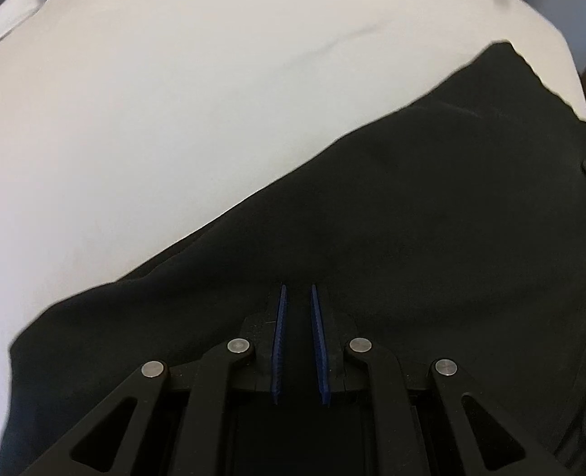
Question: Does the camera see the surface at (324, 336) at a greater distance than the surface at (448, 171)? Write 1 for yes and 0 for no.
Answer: 0

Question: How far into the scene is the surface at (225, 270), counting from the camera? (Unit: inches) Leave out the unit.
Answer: 4.9

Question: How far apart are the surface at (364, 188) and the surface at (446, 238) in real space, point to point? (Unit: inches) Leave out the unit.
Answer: 2.0

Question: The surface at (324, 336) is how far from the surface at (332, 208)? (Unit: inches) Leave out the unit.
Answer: 2.9

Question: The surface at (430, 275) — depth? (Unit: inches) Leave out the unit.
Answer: 4.9

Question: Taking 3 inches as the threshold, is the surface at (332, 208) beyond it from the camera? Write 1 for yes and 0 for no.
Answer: 1

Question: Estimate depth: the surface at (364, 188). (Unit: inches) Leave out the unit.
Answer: 5.6

